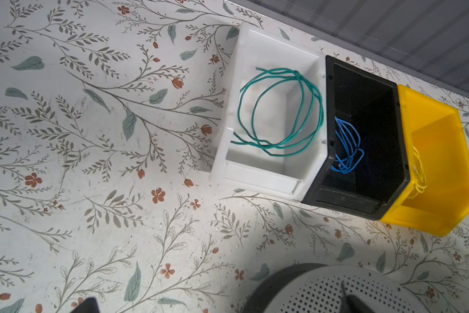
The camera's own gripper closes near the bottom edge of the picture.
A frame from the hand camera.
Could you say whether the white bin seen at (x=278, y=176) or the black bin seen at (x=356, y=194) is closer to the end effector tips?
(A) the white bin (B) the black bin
(A)
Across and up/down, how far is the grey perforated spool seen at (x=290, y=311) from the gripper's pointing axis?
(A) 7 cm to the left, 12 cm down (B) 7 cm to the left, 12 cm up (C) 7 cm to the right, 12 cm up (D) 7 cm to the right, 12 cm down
(D)
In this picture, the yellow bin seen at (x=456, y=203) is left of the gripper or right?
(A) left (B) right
(B)
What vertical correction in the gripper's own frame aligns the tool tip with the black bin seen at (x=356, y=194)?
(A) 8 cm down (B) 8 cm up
(A)
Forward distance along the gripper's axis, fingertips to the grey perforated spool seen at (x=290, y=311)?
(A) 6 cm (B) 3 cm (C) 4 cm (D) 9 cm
(D)
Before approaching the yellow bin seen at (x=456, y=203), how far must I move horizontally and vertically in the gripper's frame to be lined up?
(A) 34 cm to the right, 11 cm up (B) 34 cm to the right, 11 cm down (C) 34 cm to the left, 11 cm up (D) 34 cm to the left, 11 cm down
(B)
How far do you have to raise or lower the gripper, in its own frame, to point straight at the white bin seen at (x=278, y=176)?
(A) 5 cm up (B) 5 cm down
(B)
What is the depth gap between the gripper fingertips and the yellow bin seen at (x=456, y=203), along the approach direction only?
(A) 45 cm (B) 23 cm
(B)
